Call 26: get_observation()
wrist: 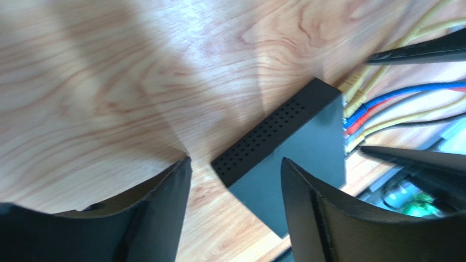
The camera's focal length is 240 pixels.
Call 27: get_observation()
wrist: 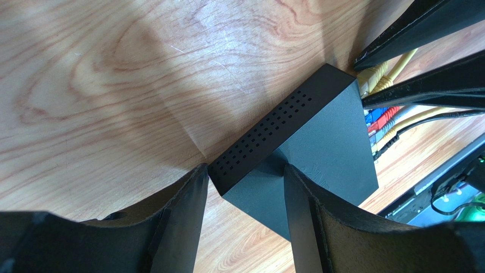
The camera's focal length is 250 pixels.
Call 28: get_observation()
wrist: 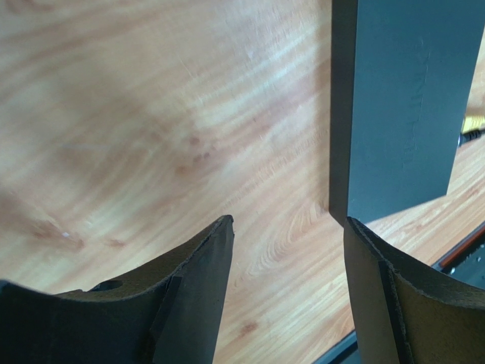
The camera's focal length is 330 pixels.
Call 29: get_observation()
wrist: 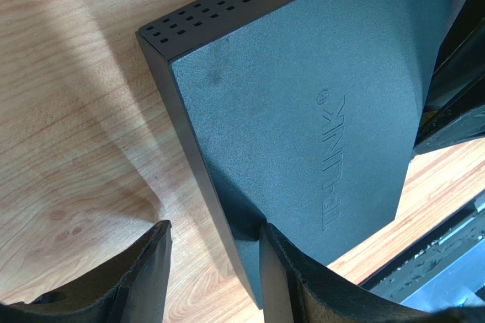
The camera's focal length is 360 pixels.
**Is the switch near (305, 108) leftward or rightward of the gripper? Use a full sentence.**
In the photo, the switch near (305, 108) is found to the right of the gripper.

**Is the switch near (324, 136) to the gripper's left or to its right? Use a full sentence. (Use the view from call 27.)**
Compared with the jaws, the switch near (324, 136) is off to the right.

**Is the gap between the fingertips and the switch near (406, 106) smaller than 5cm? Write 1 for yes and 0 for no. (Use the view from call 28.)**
0

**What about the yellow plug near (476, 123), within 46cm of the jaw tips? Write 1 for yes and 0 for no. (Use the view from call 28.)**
1

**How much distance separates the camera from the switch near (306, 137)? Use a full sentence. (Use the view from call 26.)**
Seen from the camera, the switch near (306, 137) lies at a depth of 16.8cm.

